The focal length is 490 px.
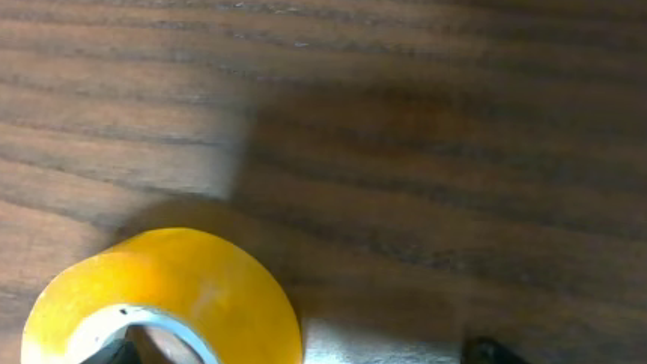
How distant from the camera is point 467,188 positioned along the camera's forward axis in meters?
0.09

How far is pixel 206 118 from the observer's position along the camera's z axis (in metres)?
0.10

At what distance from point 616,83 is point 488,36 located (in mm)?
23

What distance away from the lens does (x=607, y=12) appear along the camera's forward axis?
0.277ft

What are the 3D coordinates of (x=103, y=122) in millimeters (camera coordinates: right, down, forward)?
(-48, -13, 104)

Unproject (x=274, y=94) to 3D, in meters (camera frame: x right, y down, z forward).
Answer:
(-0.010, -0.017, 0.097)

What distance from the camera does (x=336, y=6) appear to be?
0.09 metres

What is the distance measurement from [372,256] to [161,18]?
6.4cm

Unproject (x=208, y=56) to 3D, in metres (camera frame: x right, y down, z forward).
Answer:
(-0.023, -0.025, 0.098)

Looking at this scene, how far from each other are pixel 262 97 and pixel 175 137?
2.1 centimetres

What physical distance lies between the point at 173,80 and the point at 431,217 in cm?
5.9

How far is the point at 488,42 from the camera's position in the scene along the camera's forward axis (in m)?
0.09

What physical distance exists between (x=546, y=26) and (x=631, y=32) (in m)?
0.01

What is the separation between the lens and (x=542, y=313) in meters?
0.09

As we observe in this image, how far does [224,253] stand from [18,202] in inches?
2.14

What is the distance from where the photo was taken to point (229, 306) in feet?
0.29

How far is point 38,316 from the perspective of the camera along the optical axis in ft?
0.31

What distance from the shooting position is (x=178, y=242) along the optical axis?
9.7 cm
